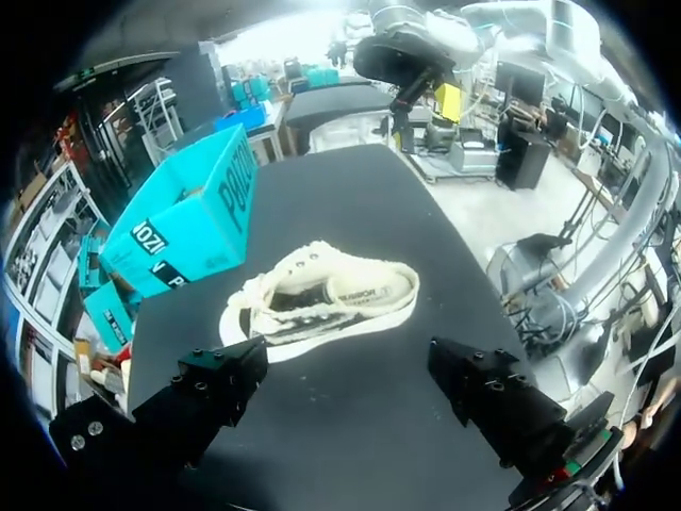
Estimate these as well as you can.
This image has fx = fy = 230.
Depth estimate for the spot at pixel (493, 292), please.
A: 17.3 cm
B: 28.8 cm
B
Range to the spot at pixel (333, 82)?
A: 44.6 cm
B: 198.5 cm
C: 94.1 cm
B
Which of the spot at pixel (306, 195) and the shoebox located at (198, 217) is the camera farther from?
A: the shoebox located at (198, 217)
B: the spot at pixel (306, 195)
B
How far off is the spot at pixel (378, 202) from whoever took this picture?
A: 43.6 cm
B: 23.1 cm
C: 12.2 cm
A
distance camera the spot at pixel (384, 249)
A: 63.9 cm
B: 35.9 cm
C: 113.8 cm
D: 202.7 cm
B
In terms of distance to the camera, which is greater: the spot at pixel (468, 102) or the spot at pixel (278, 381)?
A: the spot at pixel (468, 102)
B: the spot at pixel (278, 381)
A
